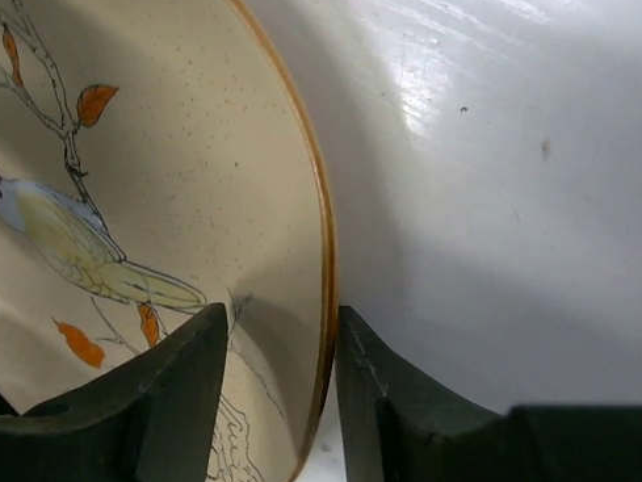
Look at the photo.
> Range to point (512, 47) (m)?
about 0.101 metres
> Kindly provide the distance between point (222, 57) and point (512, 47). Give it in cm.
about 6.3 centimetres
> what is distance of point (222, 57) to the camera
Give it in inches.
about 4.7 inches
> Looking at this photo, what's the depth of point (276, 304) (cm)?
about 13.7 centimetres
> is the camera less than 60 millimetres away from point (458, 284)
no
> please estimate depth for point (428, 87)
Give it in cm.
about 11.1 centimetres
